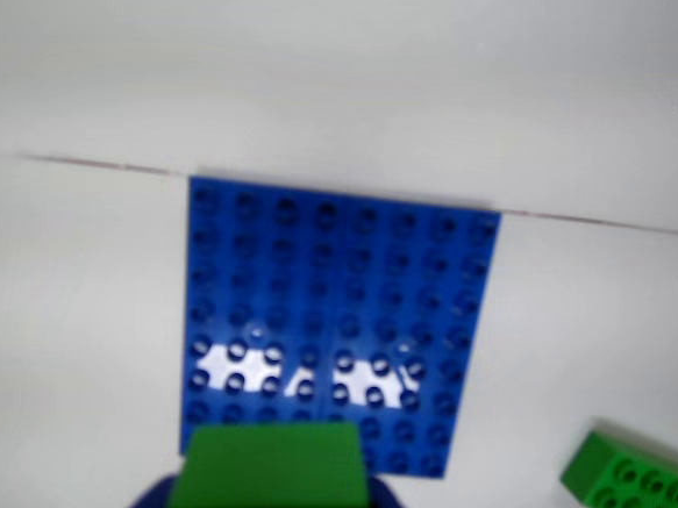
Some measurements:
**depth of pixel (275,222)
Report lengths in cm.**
39.0 centimetres

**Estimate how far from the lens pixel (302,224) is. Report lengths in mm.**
391 millimetres

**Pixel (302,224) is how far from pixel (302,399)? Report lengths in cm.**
7.2 centimetres

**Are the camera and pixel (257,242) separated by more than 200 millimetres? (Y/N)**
Y

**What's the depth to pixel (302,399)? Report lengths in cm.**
40.8 centimetres

